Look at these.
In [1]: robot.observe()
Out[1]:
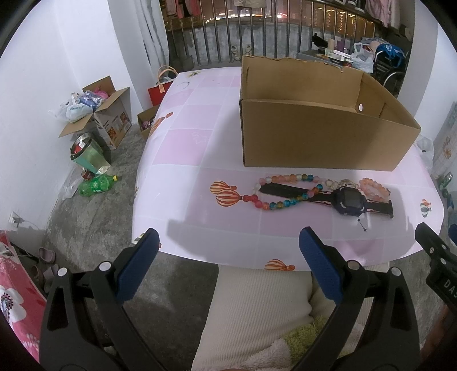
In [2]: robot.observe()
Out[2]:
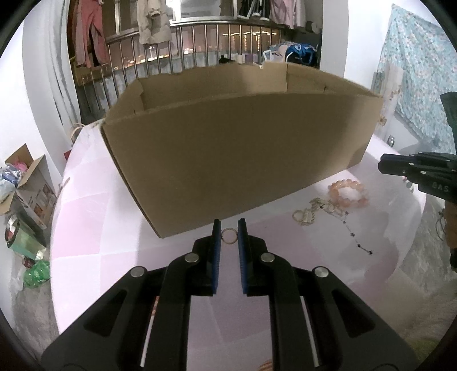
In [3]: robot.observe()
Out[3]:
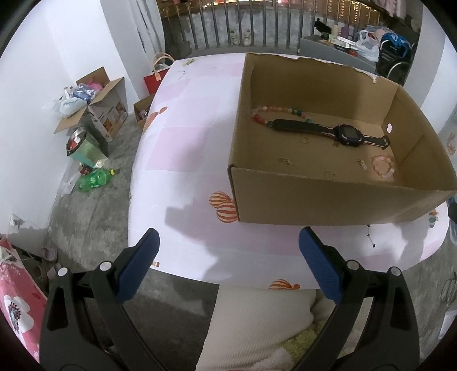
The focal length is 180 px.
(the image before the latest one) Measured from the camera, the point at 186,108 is 82 millimeters away.
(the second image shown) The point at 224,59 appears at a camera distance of 1438 millimeters.
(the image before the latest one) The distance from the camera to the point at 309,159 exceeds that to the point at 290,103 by 51 millimeters.
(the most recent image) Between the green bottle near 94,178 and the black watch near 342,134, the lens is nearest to the black watch.
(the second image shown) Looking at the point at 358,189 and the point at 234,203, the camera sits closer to the point at 234,203.
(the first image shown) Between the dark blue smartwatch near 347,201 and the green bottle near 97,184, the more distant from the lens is the green bottle.
